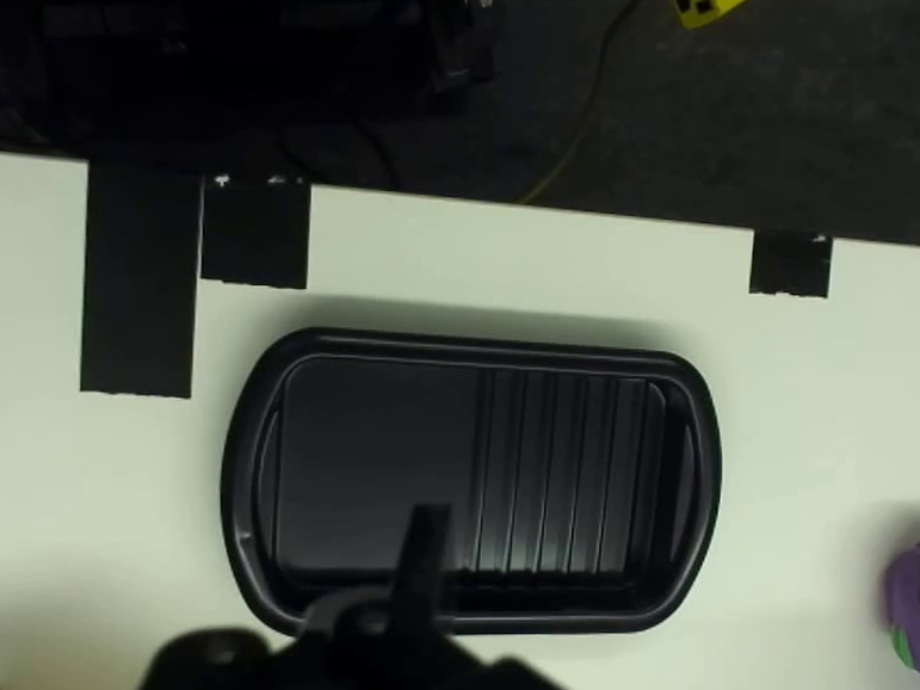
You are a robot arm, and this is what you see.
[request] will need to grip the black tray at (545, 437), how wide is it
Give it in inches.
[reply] 6.1 inches
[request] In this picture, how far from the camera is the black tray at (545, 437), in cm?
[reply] 47.2 centimeters
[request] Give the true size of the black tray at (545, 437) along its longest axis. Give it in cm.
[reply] 25.6 centimeters
